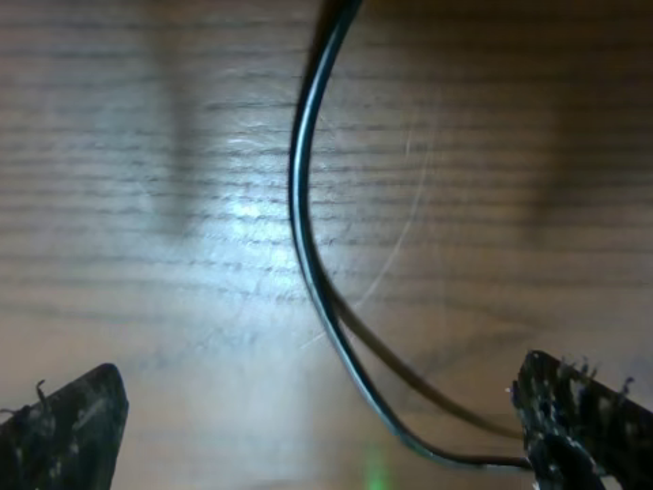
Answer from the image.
Input: Let me check the distance from pixel <512, 436> to pixel <147, 456>. Use centimeters. Leave out the unit.
Output: 14.4
Input: What's the depth of pixel <147, 456> in this frame in centimeters? Leave out the unit.
Output: 17.2
Input: Measure pixel <89, 83> to pixel <542, 59>, straight line. Use centimeters. Leave out the unit.
Output: 9.2
Input: Find the depth of pixel <329, 82>. Use centimeters. Leave out the unit.
Output: 9.0
Input: Is pixel <542, 59> less than 4 cm from the camera?
Output: No
Input: Pixel <512, 436> is it farther from camera than pixel <348, 79>?
Output: Yes
Input: From this vantage point, how far off is pixel <89, 83> in centimeters? Leave out the unit.
Output: 8.7
